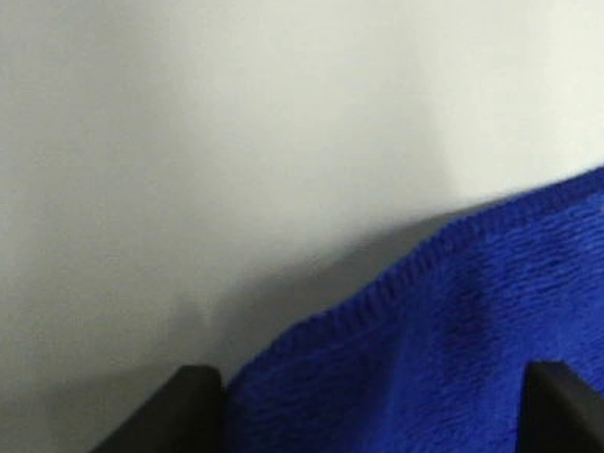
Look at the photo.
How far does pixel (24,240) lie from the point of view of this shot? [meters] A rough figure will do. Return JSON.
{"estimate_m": 0.11}
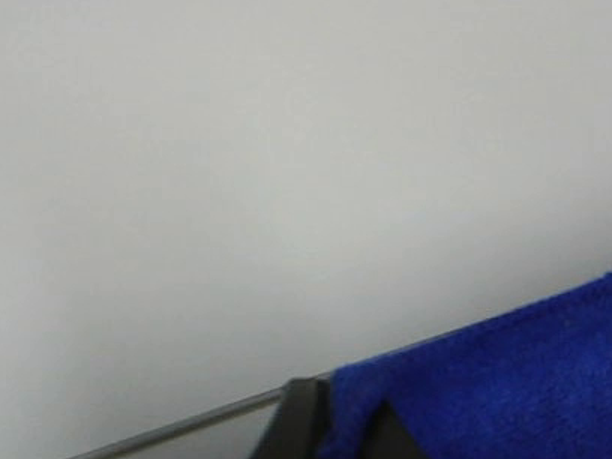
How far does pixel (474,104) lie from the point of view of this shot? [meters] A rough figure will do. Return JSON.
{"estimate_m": 0.27}
